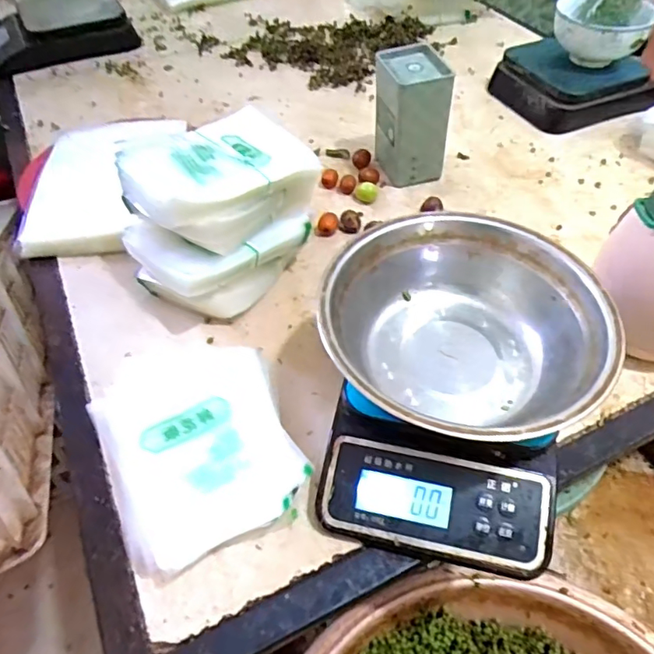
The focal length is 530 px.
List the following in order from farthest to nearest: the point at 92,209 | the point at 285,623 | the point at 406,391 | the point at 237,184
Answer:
the point at 92,209, the point at 237,184, the point at 406,391, the point at 285,623

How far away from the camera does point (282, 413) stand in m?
0.407

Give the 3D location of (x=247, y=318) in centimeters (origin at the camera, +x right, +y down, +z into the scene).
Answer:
(-7.3, -0.8, 48.8)

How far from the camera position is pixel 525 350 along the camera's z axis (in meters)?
0.385

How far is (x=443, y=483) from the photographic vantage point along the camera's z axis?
35.6 cm

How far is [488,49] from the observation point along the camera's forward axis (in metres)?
0.841

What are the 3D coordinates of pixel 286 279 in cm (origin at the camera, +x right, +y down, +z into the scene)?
(-4.0, -4.6, 51.6)

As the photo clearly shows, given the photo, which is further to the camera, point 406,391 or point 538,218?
point 538,218

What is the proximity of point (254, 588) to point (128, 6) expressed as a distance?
41.19 inches

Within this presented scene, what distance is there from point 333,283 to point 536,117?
1.598 ft

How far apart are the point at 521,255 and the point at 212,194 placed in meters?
0.239

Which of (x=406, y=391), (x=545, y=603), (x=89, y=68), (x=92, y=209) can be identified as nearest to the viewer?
(x=406, y=391)

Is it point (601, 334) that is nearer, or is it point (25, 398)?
point (601, 334)

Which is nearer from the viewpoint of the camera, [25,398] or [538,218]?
[25,398]

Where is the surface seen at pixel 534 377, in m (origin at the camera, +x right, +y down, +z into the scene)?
(0.145, 0.036, 0.372)

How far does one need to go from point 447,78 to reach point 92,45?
0.594 m

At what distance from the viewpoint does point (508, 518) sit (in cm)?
34.5

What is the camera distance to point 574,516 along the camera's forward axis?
819mm

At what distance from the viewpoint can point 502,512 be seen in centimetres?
34.6

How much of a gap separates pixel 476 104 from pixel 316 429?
539 millimetres

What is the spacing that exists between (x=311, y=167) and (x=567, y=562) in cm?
67.2

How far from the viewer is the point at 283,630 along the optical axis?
327 mm

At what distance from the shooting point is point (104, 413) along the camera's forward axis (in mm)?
405
